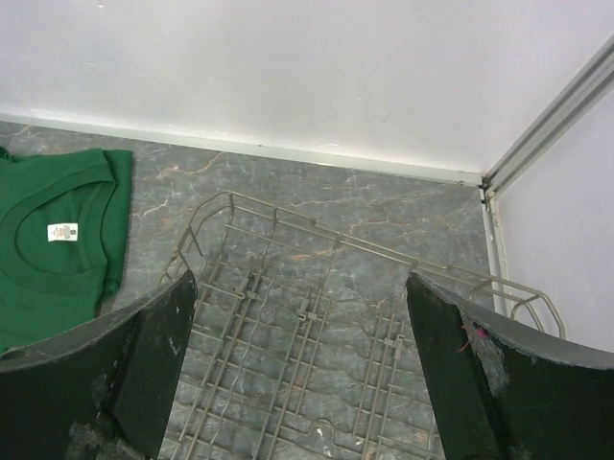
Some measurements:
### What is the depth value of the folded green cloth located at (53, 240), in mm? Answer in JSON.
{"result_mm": 479}

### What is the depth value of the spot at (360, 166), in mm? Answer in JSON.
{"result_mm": 606}

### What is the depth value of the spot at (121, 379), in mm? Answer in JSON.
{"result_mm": 90}

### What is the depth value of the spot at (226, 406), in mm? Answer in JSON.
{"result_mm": 432}

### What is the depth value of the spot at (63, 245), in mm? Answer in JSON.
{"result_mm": 480}

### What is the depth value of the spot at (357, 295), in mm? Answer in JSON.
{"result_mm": 508}

